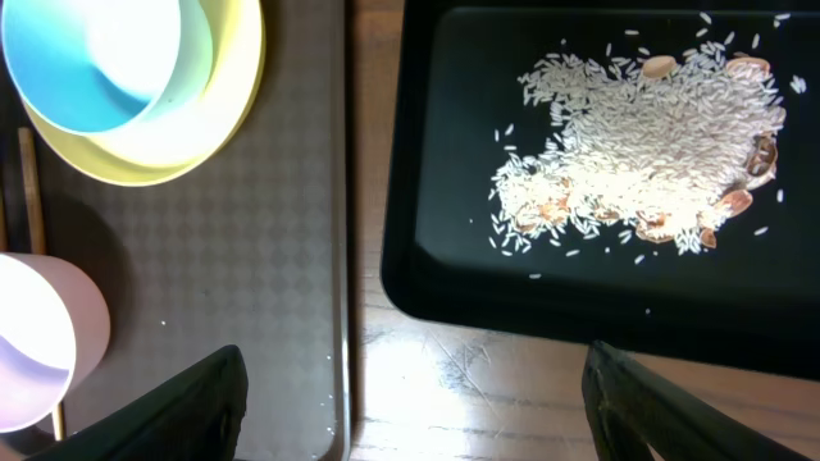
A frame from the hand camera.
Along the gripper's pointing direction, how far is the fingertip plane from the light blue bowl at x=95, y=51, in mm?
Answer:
The light blue bowl at x=95, y=51: 232 mm.
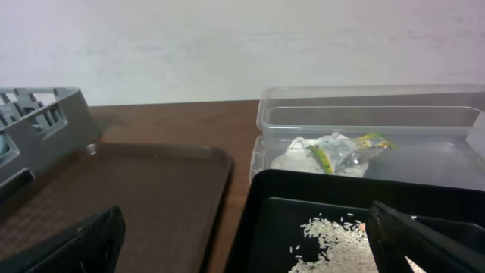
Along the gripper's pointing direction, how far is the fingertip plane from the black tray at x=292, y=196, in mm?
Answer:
The black tray at x=292, y=196: 186 mm.
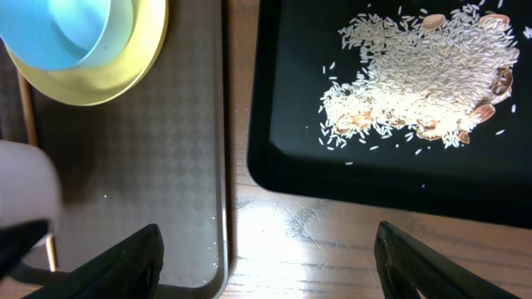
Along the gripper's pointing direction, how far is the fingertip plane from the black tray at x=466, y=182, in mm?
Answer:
The black tray at x=466, y=182: 122 mm.
